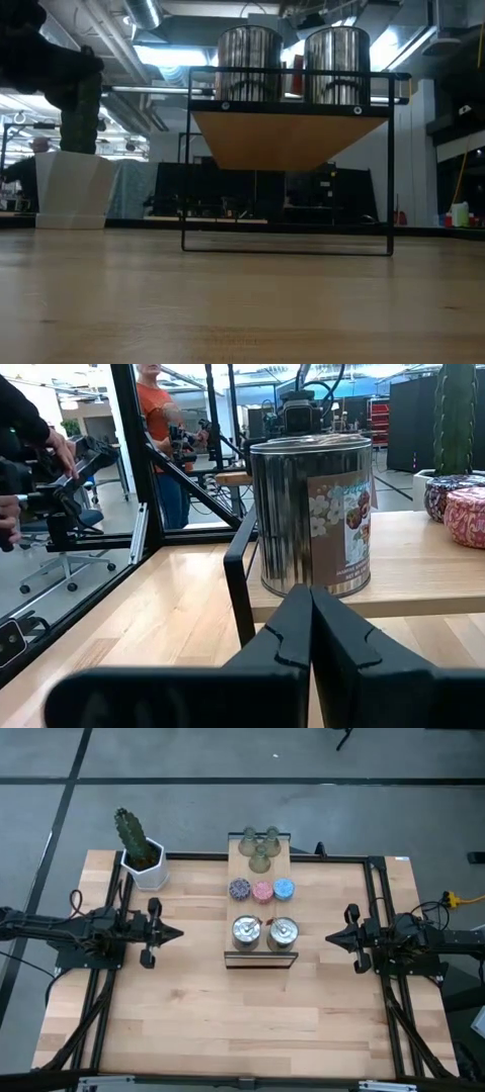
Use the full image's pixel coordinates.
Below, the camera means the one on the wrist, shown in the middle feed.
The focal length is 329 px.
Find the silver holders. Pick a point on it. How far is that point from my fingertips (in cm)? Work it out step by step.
Where the fingertips would meet: pixel (313, 603), depth ~ 10.9 cm
Silver holders: pixel (311, 514), depth ~ 17.6 cm
Ahead = object depth - fingertip depth = 17.6 - 10.9 = 6.7 cm
Right of the fingertips ~ 0.6 cm
Down from the fingertips ~ -3.6 cm
Total distance = sqrt(ahead**2 + right**2 + down**2) = sqrt(6.7**2 + 0.6**2 + (-3.6)**2) = 7.6 cm
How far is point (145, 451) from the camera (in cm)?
69.8
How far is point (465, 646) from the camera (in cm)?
37.4
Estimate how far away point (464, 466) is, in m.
0.593
